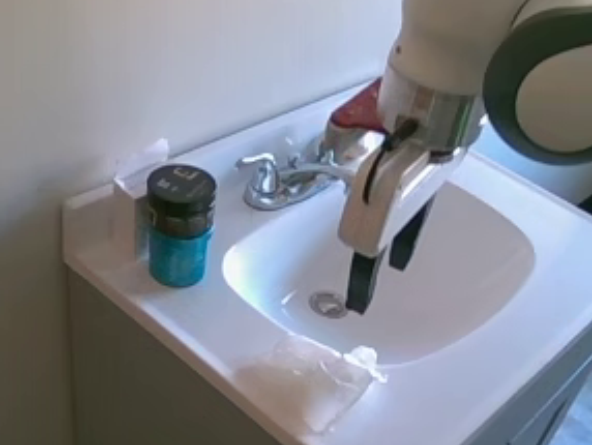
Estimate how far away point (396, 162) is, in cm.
61.4
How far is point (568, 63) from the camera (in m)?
0.48
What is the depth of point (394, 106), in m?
0.62
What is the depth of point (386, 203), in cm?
60.6
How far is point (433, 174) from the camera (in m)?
0.69
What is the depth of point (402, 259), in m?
0.79
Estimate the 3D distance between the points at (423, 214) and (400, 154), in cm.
14.1
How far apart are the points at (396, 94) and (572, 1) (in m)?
0.14
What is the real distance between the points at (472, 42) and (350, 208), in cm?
14.5
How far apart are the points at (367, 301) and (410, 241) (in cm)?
9.2
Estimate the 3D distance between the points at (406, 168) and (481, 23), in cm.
11.2
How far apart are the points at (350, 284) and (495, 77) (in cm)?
24.9
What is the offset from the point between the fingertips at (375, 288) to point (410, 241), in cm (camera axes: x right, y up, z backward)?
3.4, 4.5, 0.1
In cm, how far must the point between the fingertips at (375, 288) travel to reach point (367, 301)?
5.7
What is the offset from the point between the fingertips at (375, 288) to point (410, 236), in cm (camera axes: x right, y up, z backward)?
3.3, 4.9, 0.3
